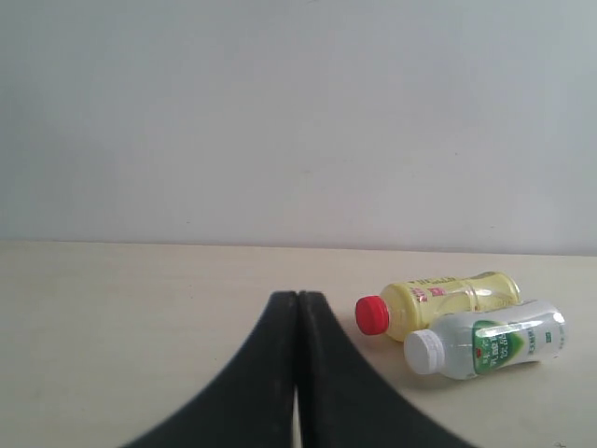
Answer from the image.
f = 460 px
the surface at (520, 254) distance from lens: 80.8 centimetres
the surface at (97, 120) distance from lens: 62.5 centimetres
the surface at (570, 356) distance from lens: 52.2 centimetres
